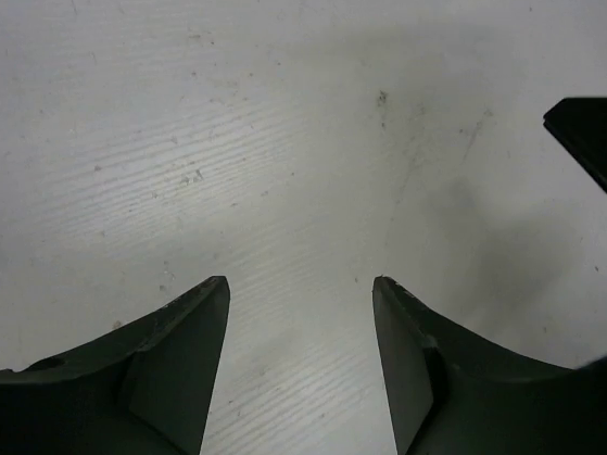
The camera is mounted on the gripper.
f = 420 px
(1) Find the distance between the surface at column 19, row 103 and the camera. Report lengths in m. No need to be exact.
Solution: 0.18 m
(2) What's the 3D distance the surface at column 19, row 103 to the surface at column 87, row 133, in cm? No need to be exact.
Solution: 3 cm
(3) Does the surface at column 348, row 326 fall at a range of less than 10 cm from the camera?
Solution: No
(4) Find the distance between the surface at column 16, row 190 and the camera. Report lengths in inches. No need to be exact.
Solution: 7 in
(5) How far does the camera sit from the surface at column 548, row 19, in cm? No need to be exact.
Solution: 37 cm
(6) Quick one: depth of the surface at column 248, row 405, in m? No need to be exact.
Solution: 0.20 m
